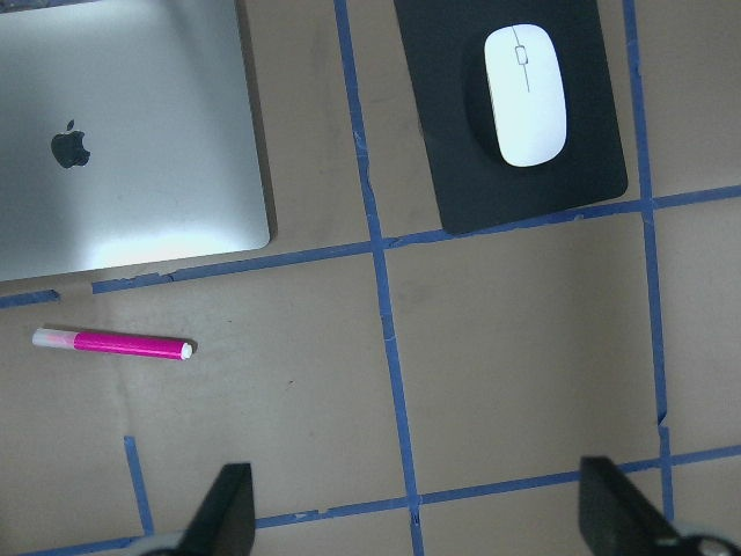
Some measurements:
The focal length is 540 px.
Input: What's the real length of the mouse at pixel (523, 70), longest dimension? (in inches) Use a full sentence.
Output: Lengthwise, the mouse at pixel (523, 70) comes in at around 4.4 in.
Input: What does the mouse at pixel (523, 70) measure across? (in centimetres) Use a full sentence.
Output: The real-world width of the mouse at pixel (523, 70) is close to 5.8 cm.
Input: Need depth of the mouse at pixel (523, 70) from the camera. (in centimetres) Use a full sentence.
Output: The depth of the mouse at pixel (523, 70) is 42.5 cm.
